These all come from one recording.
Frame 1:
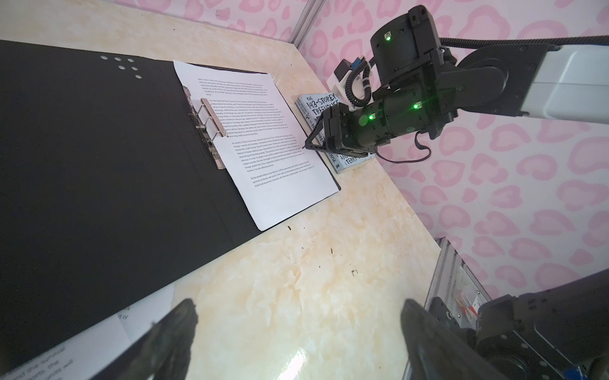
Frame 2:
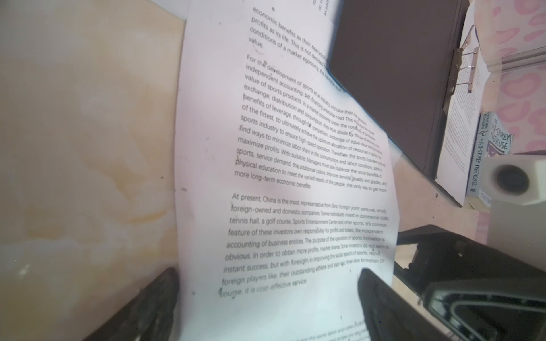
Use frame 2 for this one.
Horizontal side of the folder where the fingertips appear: left
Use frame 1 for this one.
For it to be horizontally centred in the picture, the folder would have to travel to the right.
